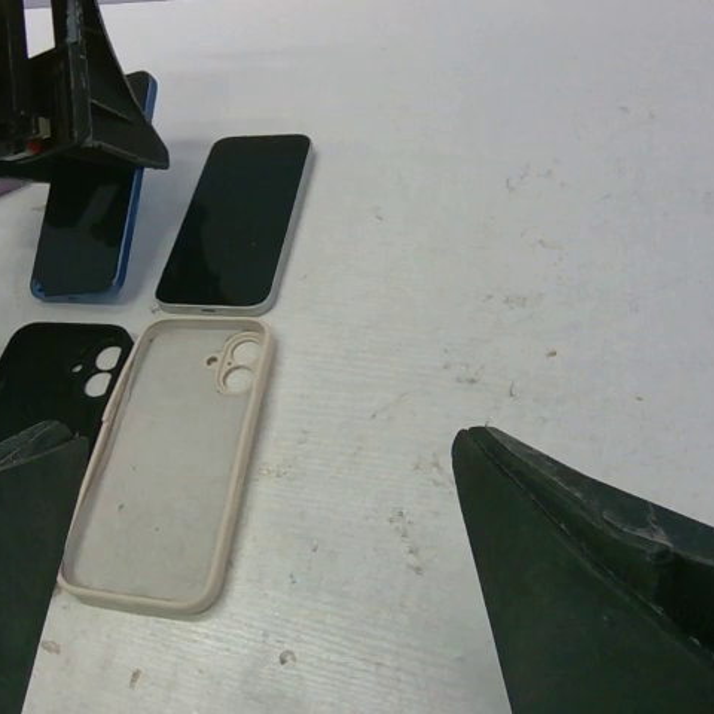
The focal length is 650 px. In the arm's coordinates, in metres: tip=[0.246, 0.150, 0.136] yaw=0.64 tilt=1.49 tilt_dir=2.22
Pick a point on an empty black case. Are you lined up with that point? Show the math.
Empty black case: at (46, 380)
Going straight down, the gripper lands at: (335, 598)
Error right in the picture ≈ -0.152 m
Error up in the picture ≈ 0.123 m
Picture right, in the arm's axes = (cos(yaw), sin(yaw)) = (cos(0.64), sin(0.64)) = (0.802, 0.597)
Picture up, in the arm's axes = (-sin(yaw), cos(yaw)) = (-0.597, 0.802)
Move = error right × picture right + error up × picture up = -0.152 × (0.802, 0.597) + 0.123 × (-0.597, 0.802) = (-0.195, 0.008) m
Target = tip + move = (0.246, 0.150) + (-0.195, 0.008) = (0.051, 0.158) m
Length of the move = √((-0.195)² + 0.008²) = 0.195 m
Lined up (within 0.02 m)? 0.195 ≥ 0.02, so no
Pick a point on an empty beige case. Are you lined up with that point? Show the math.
Empty beige case: at (173, 461)
Going straight down, the gripper lands at: (335, 598)
Error right in the picture ≈ -0.075 m
Error up in the picture ≈ 0.067 m
Picture right, in the arm's axes = (cos(yaw), sin(yaw)) = (cos(0.64), sin(0.64)) = (0.802, 0.597)
Picture up, in the arm's axes = (-sin(yaw), cos(yaw)) = (-0.597, 0.802)
Move = error right × picture right + error up × picture up = -0.075 × (0.802, 0.597) + 0.067 × (-0.597, 0.802) = (-0.100, 0.009) m
Target = tip + move = (0.246, 0.150) + (-0.100, 0.009) = (0.146, 0.159) m
Length of the move = √((-0.100)² + 0.009²) = 0.100 m
Lined up (within 0.02 m)? 0.100 ≥ 0.02, so no
